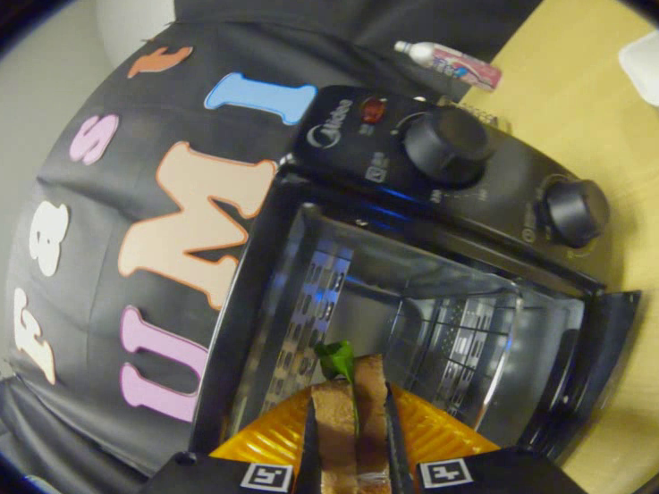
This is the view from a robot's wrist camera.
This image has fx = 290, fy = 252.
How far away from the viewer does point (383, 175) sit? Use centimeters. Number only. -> 10.9
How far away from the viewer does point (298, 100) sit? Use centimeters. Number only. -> 69.3
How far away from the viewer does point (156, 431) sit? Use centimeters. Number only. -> 48.2
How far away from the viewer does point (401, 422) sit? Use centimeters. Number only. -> 9.0
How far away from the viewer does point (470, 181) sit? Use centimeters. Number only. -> 11.1
